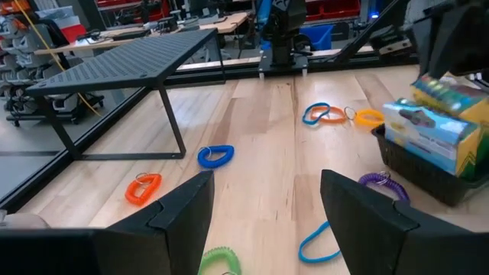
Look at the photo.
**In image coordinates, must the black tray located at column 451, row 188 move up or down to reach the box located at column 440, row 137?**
Up.

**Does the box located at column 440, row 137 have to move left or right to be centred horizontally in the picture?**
Left.

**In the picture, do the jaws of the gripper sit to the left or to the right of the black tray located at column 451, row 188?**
Left.

